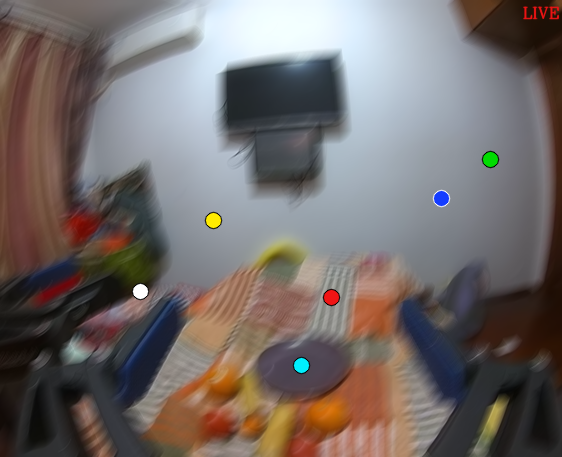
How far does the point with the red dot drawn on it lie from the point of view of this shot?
72 centimetres.
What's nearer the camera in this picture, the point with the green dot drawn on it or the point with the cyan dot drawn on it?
The point with the cyan dot drawn on it.
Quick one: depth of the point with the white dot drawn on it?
161 centimetres.
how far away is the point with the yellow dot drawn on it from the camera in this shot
164 centimetres.
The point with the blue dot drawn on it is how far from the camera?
137 centimetres.
